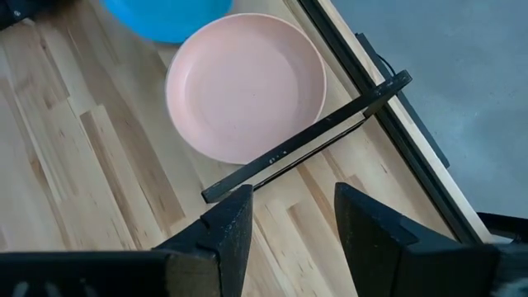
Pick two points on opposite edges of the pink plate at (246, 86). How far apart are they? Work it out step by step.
True size ≈ 19.2 cm
Edge pixels: (175, 126), (311, 43)
Size in pixels = √((311 − 175)² + (126 − 43)²) = 159 px
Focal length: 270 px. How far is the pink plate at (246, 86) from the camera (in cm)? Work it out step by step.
Depth = focal length × true size / size in pixels = 270 × 19.2 / 159 = 32.6 cm
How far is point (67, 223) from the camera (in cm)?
41.0
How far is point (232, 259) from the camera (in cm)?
7.0
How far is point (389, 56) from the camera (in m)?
1.274
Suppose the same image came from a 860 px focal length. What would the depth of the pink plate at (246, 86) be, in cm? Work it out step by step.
Depth = focal length × true size / size in pixels = 860 × 19.2 / 159 = 103.8 cm
